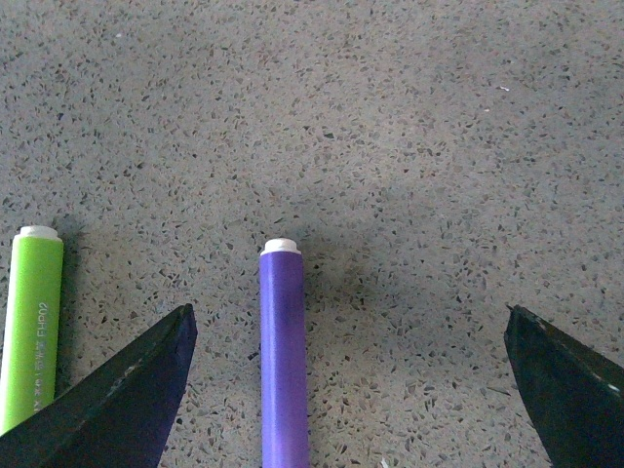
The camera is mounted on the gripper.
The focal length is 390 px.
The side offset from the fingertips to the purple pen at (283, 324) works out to 1.9 cm left.
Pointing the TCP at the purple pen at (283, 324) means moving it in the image down.
